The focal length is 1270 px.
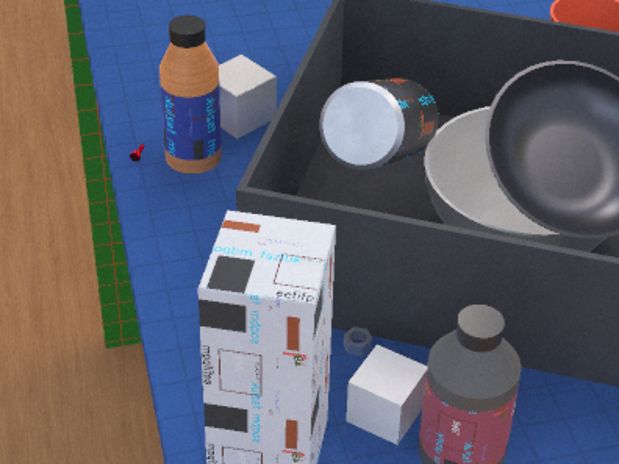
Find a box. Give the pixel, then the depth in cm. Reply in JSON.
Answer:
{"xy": [266, 352], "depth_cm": 77.1}

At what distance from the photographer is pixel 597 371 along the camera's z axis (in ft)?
3.07

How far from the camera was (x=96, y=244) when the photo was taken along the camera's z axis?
183.4 centimetres

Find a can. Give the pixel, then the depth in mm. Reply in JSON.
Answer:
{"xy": [377, 122], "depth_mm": 937}

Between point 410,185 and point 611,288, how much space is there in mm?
271

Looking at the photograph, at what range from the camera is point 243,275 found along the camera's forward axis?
75.4 centimetres

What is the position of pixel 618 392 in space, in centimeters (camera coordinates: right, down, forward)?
(22.9, 11.9, 93.6)

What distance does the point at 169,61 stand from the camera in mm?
1055

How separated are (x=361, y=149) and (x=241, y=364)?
0.23 metres

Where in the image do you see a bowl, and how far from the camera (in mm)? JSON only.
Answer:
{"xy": [576, 149], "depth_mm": 993}

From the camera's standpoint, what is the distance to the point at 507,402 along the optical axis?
0.82 m

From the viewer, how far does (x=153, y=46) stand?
126.8 cm

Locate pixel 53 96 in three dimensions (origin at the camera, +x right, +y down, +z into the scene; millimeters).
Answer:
(-491, -262, 2467)

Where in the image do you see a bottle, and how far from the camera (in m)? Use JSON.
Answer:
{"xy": [189, 99], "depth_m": 1.065}

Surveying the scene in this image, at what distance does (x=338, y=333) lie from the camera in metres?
0.98

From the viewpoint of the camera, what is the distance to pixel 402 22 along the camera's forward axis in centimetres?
113.3
